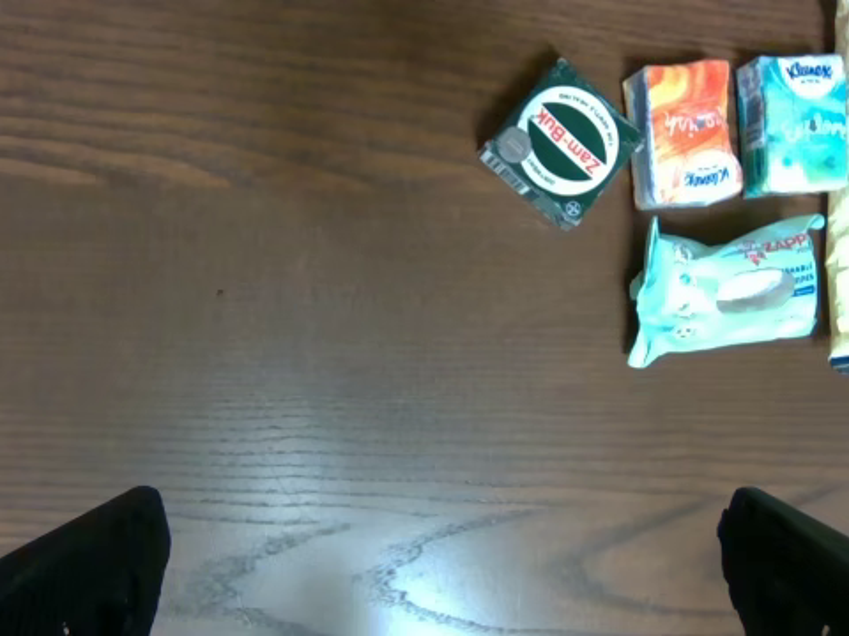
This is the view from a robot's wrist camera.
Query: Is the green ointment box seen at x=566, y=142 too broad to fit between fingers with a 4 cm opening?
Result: yep
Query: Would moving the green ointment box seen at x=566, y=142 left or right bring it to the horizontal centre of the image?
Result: left
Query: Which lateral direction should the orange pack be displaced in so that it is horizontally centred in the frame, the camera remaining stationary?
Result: left
